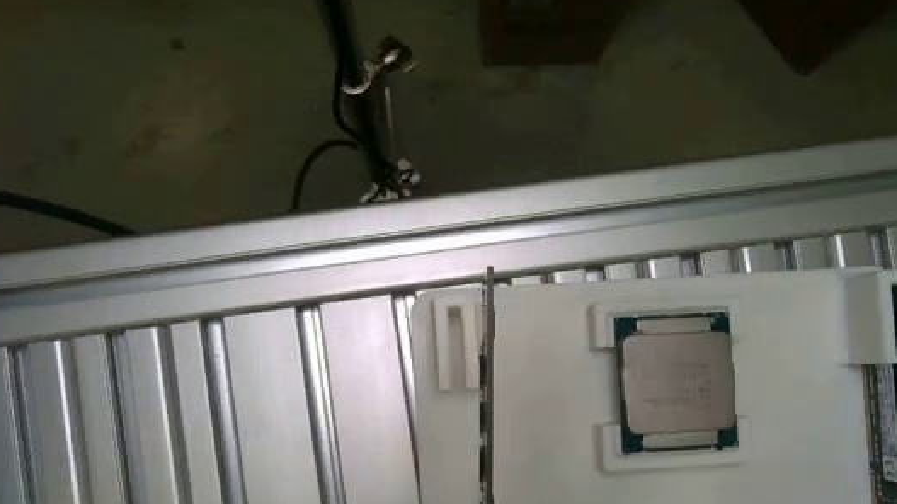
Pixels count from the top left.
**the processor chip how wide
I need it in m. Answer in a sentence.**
The processor chip is roughly 0.043 m across.

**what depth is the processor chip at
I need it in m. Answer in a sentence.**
The processor chip appears at a camera distance of 0.254 m.

